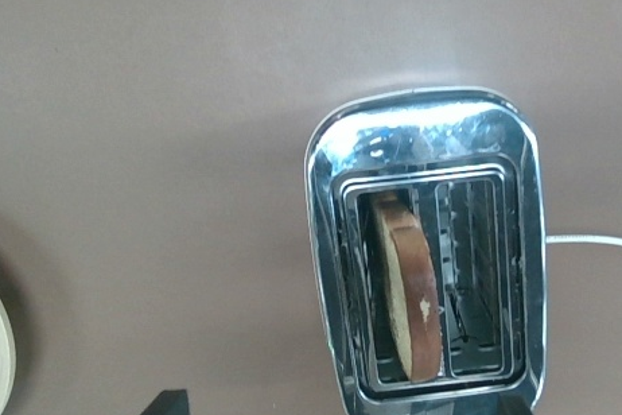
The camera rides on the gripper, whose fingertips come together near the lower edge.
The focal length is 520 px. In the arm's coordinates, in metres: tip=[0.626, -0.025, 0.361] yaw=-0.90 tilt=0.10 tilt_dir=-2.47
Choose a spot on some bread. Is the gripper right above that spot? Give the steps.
Bread: at (407, 287)
Spot straight below the gripper: (363, 244)
Error right in the picture ≈ 0.026 m
Error up in the picture ≈ -0.012 m
Picture right, in the arm's axes = (cos(yaw), sin(yaw)) = (cos(-0.90), sin(-0.90)) = (0.622, -0.783)
Picture up, in the arm's axes = (-sin(yaw), cos(yaw)) = (0.783, 0.622)
Move = error right × picture right + error up × picture up = 0.026 × (0.622, -0.783) + (-0.012) × (0.783, 0.622) = (0.007, -0.028) m
Target = tip + move = (0.626, -0.025) + (0.007, -0.028) = (0.633, -0.053) m
Distance to move = √(0.007² + (-0.028)²) = 0.029 m
Lined up (within 0.02 m)? 0.029 ≥ 0.02, so no
